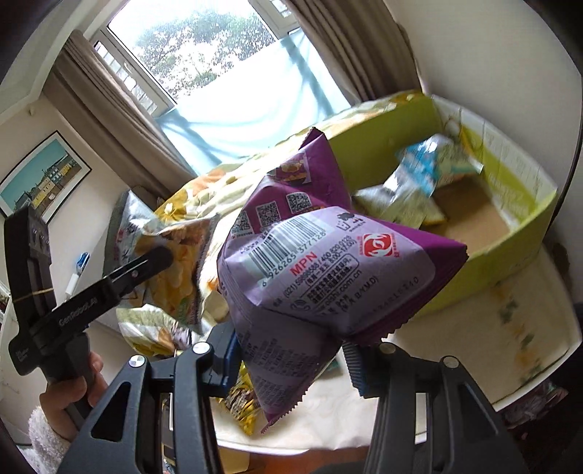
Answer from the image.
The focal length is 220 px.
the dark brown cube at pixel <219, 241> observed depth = No dark brown cube visible.
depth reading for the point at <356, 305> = 0.065 m.
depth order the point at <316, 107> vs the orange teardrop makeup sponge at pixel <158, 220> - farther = Not in the image.
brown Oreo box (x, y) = Not in view.
